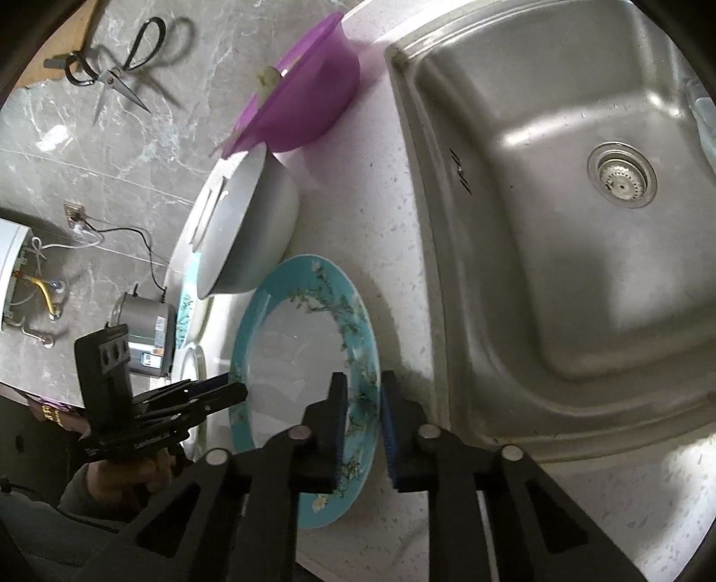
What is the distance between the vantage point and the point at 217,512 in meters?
0.05

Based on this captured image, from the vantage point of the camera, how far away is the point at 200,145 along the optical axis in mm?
421

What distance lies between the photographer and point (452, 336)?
127 millimetres

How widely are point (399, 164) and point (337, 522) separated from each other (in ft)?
0.75

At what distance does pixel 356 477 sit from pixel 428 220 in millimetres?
140

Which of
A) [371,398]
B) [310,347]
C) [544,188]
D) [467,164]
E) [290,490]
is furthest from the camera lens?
[544,188]

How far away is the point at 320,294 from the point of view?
0.576ft

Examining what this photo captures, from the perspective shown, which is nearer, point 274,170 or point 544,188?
point 274,170

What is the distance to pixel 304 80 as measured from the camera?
0.17 m

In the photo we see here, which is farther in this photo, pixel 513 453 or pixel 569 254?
pixel 569 254

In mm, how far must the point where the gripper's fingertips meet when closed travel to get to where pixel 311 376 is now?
53

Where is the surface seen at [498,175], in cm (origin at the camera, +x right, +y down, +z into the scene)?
(19.3, -18.3, 31.5)

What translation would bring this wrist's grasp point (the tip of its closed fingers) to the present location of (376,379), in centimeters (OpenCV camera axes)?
(0.7, -0.4, -0.6)

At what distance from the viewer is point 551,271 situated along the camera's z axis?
10.57 inches

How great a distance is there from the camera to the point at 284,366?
0.20m

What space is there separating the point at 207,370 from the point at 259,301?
0.702 feet

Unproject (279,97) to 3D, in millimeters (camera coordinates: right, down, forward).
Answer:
(-67, -175, 174)

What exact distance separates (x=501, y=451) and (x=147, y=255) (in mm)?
1106

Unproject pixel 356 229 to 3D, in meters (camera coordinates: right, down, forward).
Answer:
(-0.002, -0.050, 0.174)

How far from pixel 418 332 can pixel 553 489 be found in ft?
0.30

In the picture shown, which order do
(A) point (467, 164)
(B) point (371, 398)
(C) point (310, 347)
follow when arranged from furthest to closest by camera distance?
(A) point (467, 164), (C) point (310, 347), (B) point (371, 398)

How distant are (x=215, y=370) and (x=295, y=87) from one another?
34.5cm

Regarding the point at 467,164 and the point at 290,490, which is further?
the point at 467,164

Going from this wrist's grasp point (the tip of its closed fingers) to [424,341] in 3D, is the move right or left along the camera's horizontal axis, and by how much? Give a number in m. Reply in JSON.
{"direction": "right", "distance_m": 0.029}

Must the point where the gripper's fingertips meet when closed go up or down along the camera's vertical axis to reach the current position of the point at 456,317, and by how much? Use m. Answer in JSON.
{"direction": "up", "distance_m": 0.032}

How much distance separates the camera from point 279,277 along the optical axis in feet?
0.68

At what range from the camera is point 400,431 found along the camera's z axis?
3.27 inches
